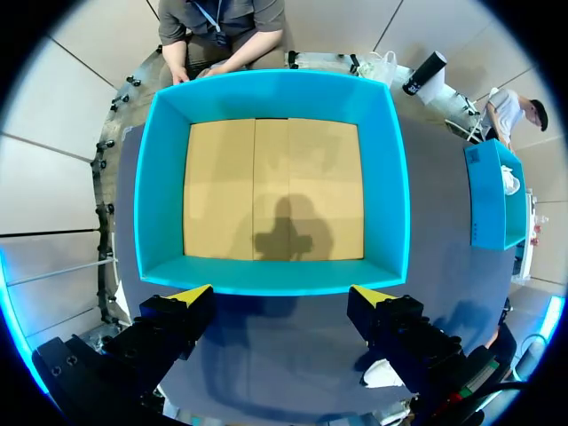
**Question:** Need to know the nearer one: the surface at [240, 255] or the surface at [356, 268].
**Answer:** The surface at [356, 268]

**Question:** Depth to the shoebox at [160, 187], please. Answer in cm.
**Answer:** 25.9 centimetres

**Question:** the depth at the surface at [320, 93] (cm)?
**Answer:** 25.3 centimetres

